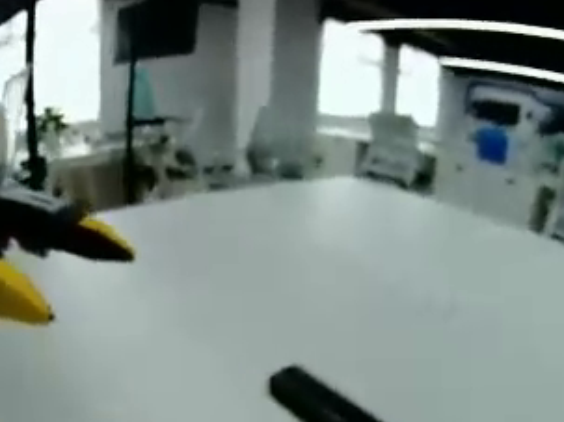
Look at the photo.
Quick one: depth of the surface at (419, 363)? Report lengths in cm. 35.1
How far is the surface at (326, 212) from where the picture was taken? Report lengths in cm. 86.6
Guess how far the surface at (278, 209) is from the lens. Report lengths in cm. 87.1
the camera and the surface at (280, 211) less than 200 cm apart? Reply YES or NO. YES.
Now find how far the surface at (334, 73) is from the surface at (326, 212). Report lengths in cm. 398.2
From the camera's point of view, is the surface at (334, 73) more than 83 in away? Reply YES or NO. YES.
